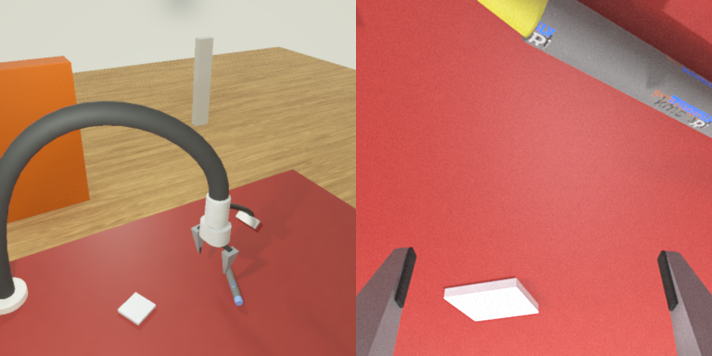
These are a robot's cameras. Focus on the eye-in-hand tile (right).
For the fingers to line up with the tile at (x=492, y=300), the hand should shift 0.037 m left.
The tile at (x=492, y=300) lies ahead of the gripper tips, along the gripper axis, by 0.059 m.
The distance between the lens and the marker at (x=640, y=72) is 0.115 m.
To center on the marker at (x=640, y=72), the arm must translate right.
